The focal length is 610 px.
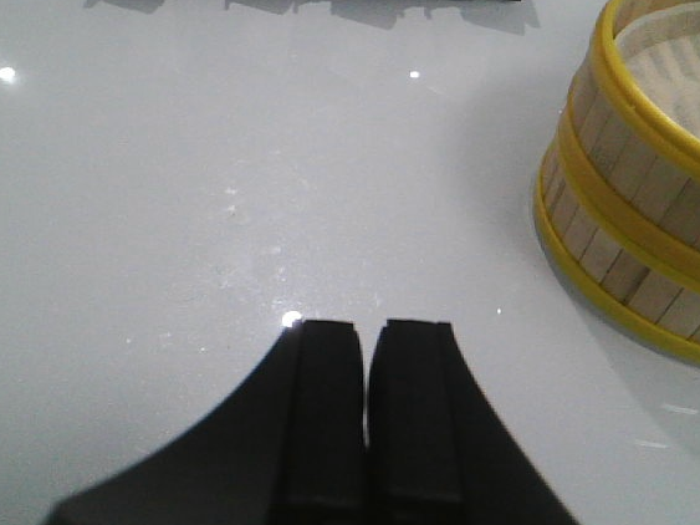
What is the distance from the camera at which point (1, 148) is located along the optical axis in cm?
43.0

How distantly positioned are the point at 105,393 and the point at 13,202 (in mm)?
158

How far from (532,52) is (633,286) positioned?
0.892ft

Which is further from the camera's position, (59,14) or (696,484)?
(59,14)

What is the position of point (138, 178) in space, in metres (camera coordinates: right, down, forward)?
(-0.143, -0.057, 0.416)

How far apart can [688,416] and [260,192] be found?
28.6cm

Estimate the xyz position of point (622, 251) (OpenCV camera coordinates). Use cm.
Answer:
(14.7, -0.6, 32.8)

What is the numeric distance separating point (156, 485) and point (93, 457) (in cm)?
26.7

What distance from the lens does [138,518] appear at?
0.065 m

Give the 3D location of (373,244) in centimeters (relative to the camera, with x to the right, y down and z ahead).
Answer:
(1.5, -1.2, 39.0)

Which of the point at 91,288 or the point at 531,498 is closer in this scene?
the point at 531,498

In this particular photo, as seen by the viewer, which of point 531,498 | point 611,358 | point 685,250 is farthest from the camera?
point 611,358

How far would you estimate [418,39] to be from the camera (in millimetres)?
529

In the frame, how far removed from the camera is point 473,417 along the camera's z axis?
0.088 metres

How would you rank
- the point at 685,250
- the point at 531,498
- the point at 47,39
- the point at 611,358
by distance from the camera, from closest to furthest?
the point at 531,498 < the point at 685,250 < the point at 611,358 < the point at 47,39

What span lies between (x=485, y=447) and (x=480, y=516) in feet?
0.041

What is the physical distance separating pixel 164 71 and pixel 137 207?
14.5 cm

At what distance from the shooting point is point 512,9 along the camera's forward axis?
56.2 centimetres

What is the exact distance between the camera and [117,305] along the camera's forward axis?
358 millimetres

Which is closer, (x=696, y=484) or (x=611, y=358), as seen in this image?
(x=696, y=484)

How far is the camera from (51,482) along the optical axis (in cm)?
30.0

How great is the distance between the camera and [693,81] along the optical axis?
35.4 cm

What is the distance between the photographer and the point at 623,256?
32.9 centimetres
